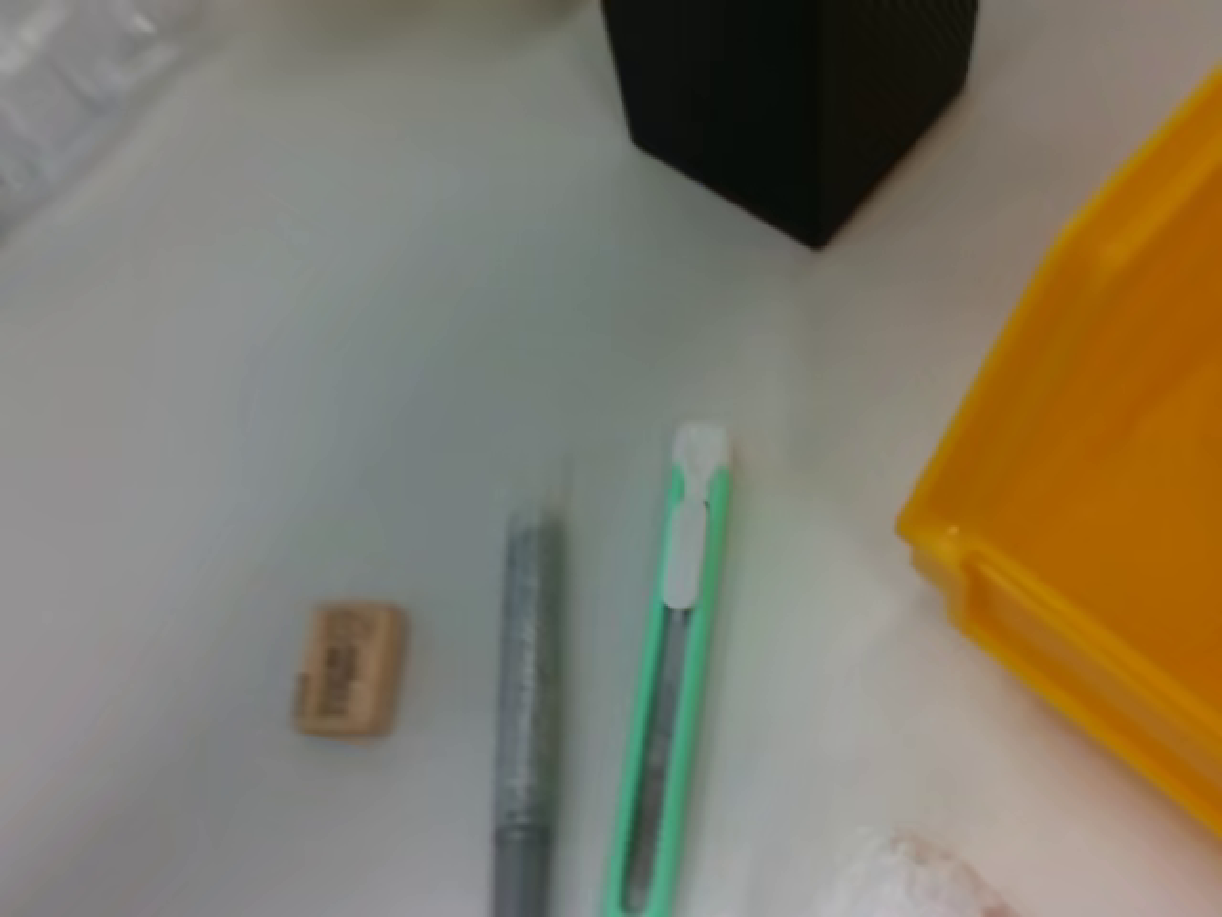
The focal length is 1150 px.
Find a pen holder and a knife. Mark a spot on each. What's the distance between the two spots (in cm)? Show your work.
Pen holder: at (793, 98), depth ≈ 28.0 cm
Knife: at (673, 669), depth ≈ 27.2 cm
Gap across the image ≈ 14.0 cm
Depth gap = 28.0 - 27.2 = 0.8 cm
Straight-line distance = √(gap across the image² + depth gap²) = √(14.0² + 0.8²) = 14.0 cm
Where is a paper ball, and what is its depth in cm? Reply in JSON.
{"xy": [898, 885], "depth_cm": 25.1}
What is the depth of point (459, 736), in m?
0.28
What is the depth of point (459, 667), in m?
0.29
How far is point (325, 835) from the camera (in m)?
0.28
